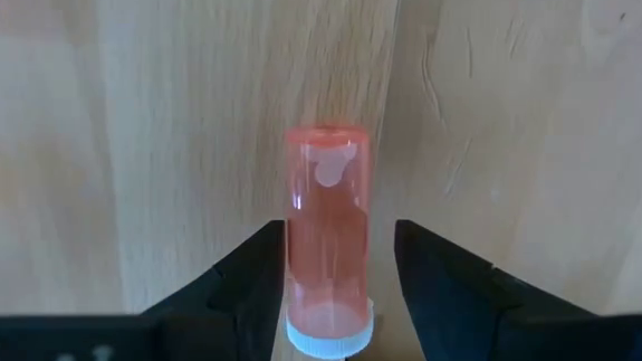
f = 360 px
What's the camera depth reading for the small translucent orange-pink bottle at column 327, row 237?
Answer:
0.103 meters
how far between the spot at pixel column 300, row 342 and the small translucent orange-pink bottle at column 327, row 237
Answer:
0.033 meters
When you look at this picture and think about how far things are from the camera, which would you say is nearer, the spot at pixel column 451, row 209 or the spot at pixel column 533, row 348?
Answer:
the spot at pixel column 533, row 348
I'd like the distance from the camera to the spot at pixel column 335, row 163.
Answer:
0.098 meters
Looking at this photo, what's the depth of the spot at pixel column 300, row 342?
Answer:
0.108 meters
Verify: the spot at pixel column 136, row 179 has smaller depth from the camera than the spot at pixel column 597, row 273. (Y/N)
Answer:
Y
